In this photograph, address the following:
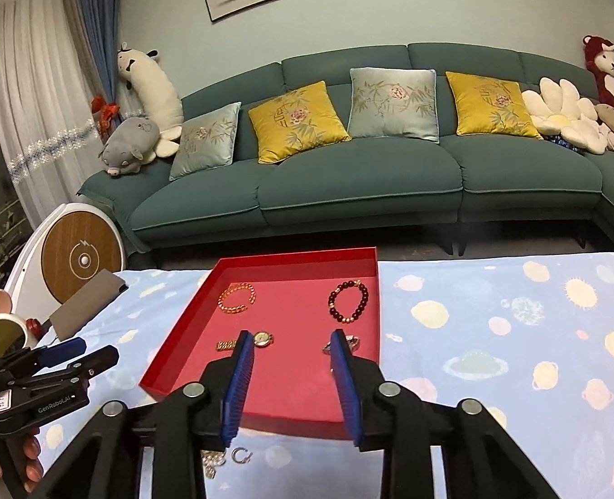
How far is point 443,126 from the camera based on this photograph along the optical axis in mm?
1078

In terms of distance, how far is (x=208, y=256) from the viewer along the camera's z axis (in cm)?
138.5

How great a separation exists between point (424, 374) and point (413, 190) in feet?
2.26

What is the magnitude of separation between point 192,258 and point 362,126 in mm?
1077

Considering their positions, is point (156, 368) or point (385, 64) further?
point (385, 64)

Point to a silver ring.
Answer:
(242, 456)

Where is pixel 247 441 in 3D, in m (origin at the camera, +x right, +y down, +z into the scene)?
(-0.054, 0.181, 0.213)

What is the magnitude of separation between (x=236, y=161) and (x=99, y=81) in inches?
46.37

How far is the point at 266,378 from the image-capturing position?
10.88 inches

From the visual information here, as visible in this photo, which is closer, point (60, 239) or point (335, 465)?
point (335, 465)

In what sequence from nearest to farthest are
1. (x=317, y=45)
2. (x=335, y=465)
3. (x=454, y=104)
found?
1. (x=335, y=465)
2. (x=454, y=104)
3. (x=317, y=45)

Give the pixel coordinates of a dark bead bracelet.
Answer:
[348,302]

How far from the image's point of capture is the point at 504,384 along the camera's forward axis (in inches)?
7.85

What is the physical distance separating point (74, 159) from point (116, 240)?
0.65 meters

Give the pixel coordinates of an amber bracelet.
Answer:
[237,299]

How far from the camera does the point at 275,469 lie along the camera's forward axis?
0.609 feet

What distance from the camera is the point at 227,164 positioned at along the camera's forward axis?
126.5cm

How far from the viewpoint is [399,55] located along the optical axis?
114.8 centimetres

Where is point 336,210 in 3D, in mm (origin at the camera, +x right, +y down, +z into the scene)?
(96, -128, 901)

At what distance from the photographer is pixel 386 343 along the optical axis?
0.940ft

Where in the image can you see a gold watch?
[262,339]

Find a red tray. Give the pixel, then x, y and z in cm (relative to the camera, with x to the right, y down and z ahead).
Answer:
(264, 421), at (-3.4, 14.4, 20.0)
